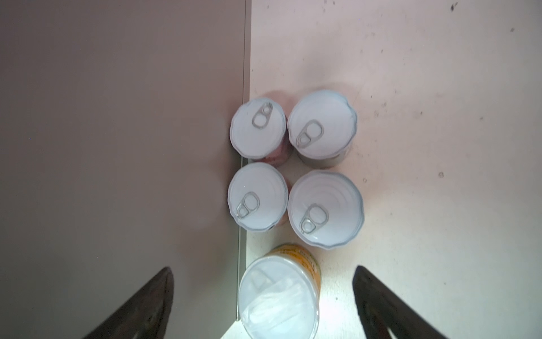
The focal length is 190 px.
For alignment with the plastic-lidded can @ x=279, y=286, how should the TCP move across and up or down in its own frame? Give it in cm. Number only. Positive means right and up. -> 1.9, -7.5
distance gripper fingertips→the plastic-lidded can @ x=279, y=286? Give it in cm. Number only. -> 8.9
